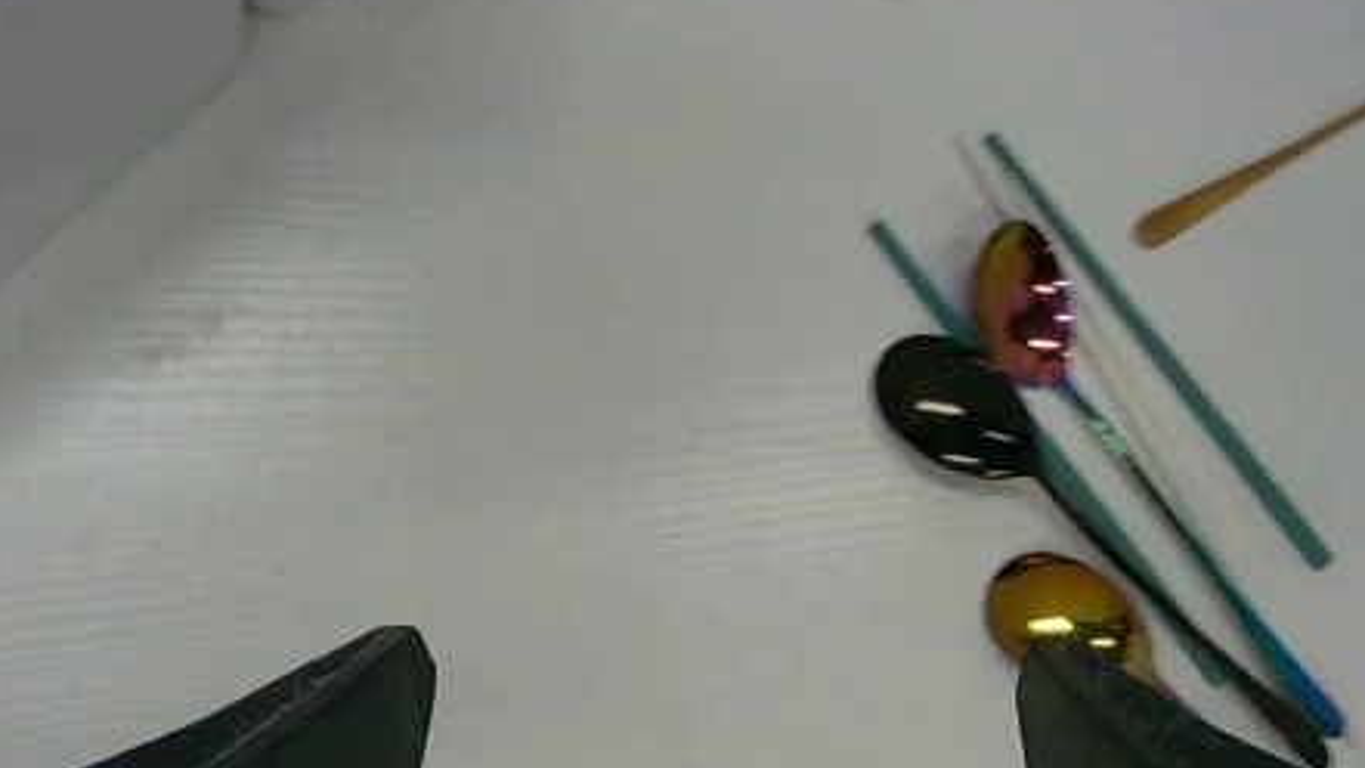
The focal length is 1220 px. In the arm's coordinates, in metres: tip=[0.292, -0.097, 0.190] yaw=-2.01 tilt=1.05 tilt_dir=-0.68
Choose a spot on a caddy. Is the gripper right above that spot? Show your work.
Caddy: at (72, 38)
Spot straight below the gripper: (487, 659)
Gap right in the image ≈ -0.090 m
Gap up in the image ≈ 0.110 m
Image right, in the arm's axes = (cos(yaw), sin(yaw)) = (cos(-2.01), sin(-2.01)) = (-0.425, -0.905)
Image up, in the arm's axes = (-sin(yaw), cos(yaw)) = (0.905, -0.425)
Move = gap right × image right + gap up × image up = -0.090 × (-0.425, -0.905) + 0.110 × (0.905, -0.425) = (0.138, 0.035) m
Target = tip + move = (0.292, -0.097) + (0.138, 0.035) = (0.430, -0.062) m
Distance to move = √(0.138² + 0.035²) = 0.142 m
Lined up (within 0.02 m)? 0.142 ≥ 0.02, so no
